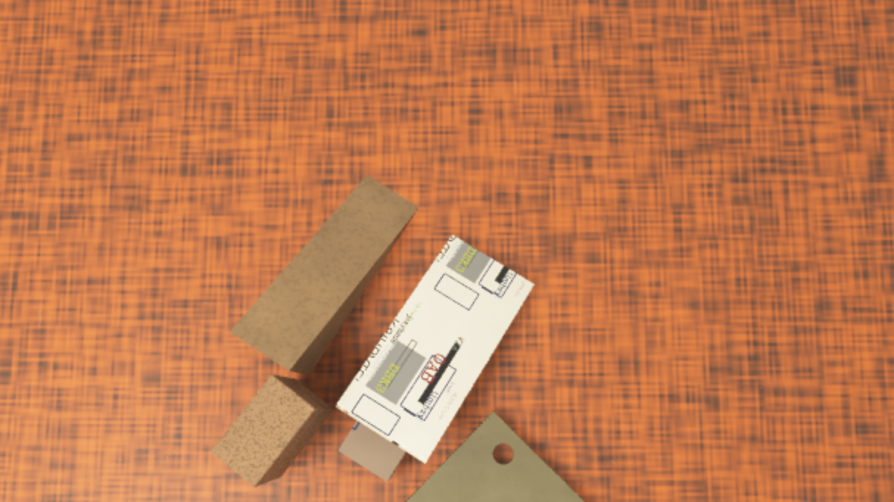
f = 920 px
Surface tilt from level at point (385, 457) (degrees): 0°
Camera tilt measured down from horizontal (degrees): 80°
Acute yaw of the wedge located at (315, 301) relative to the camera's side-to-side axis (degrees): 57°
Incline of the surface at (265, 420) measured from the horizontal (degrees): 0°
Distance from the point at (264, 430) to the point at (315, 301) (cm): 11.0 centimetres
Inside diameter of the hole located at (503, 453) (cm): 1.7 centimetres
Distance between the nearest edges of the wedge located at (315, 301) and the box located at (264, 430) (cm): 0.8 centimetres
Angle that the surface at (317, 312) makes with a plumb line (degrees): 61°
